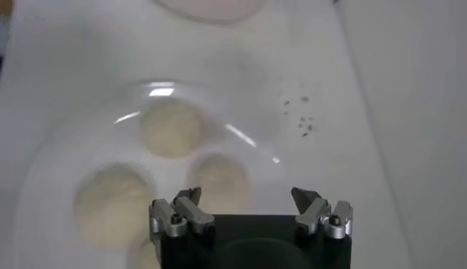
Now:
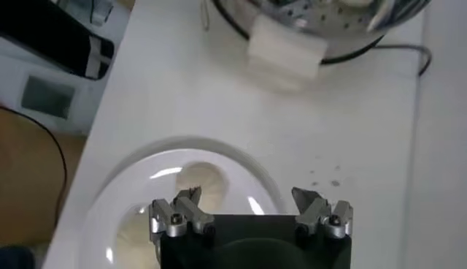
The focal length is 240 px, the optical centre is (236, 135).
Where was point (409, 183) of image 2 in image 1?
[362, 86]
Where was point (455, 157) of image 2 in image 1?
[389, 43]
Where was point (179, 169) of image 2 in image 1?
[140, 113]
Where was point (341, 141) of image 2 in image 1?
[295, 61]
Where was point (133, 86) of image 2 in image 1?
[51, 36]
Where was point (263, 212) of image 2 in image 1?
[248, 138]
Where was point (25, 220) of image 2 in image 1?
out of view
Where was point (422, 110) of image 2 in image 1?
[348, 24]
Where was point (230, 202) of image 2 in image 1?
[211, 137]
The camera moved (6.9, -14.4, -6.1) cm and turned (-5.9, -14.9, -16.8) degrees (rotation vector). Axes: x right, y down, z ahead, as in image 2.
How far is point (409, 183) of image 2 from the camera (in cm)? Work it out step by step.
Match in image 1: (362, 86)
Lens distortion: small
With the camera's turn undone = (362, 86) rotated by (5.9, 14.9, 16.8) degrees = (476, 105)
Disparity in y = 105 - 183 = -78 px
Pixels from centre = 105 - 135 = -30 px
Depth = (focal length × move down - pixels from centre × move ahead) / disparity = (240 × (-14.4) - (-30) × (-6.1)) / (-78) = (-3456 - 183) / (-78) = -3639 / (-78) = 46.7 cm
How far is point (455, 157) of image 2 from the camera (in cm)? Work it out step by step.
Match in image 1: (389, 43)
Lens distortion: small
With the camera's turn undone = (389, 43) rotated by (5.9, 14.9, 16.8) degrees = (541, 60)
Disparity in y = 60 - 157 = -97 px
Pixels from centre = 60 - 135 = -75 px
Depth = (focal length × move down - pixels from centre × move ahead) / disparity = (240 × (-14.4) - (-75) × (-6.1)) / (-97) = (-3456 - 457.5) / (-97) = -3913.5 / (-97) = 40.3 cm
